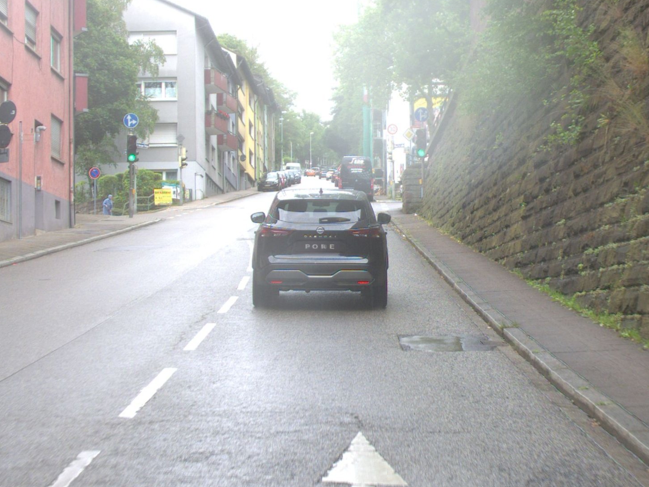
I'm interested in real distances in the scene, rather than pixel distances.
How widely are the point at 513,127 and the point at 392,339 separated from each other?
54.3ft

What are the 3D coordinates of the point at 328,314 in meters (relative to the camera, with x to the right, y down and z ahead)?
(0.05, 0.90, 19.51)

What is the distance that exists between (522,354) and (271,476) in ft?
22.8

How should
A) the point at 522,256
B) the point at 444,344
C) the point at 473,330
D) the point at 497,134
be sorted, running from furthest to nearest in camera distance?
the point at 497,134
the point at 522,256
the point at 473,330
the point at 444,344

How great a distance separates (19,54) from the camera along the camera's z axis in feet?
136

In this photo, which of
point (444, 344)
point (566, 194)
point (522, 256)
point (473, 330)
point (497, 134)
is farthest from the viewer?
point (497, 134)

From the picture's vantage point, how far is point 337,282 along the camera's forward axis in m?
19.6

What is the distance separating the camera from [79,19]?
5072 centimetres

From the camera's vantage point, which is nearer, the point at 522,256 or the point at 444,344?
the point at 444,344

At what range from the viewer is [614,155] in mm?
19120

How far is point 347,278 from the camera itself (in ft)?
64.5

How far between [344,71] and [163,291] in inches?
1651

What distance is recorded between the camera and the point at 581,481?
8526 mm

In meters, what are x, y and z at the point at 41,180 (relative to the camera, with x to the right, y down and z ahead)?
(-8.11, -1.79, 44.13)

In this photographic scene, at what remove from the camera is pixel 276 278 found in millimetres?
19727

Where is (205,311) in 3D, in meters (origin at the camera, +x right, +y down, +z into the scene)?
(-1.56, 0.88, 20.15)

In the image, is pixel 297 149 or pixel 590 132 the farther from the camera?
pixel 590 132

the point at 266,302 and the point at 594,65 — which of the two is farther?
the point at 594,65

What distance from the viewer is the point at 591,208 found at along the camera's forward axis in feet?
66.8

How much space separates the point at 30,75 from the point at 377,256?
82.6ft

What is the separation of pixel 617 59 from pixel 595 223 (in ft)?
7.43

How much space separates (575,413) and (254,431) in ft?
8.30

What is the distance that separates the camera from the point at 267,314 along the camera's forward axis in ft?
64.1
